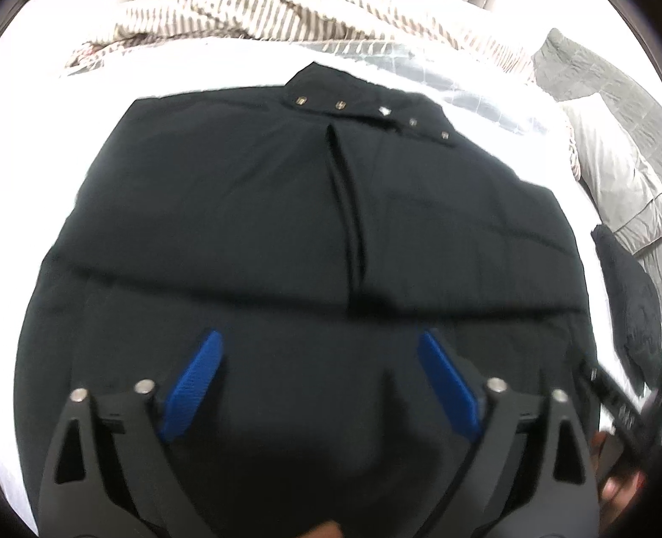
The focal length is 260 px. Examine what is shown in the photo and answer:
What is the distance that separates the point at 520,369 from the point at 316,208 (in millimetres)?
241

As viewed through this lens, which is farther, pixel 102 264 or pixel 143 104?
pixel 143 104

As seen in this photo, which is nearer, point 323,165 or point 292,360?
point 292,360

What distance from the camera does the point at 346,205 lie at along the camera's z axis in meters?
0.18

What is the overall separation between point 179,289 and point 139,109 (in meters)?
0.23

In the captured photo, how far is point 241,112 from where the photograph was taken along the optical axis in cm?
21.9

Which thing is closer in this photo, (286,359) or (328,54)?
(286,359)

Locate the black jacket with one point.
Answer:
(228, 231)

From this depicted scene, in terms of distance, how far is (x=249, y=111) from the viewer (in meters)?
0.23

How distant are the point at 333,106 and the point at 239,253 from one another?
0.762 ft

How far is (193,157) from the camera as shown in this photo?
0.566 feet

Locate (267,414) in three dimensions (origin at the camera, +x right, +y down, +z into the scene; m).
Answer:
(-0.034, 0.080, 0.125)

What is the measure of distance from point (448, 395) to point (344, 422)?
70mm

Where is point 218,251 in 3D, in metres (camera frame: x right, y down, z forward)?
(-0.069, -0.011, 0.149)

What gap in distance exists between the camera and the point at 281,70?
1.214 ft

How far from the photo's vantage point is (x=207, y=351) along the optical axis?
4.08 inches

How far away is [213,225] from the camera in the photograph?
0.15 m

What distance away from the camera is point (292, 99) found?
26.9cm
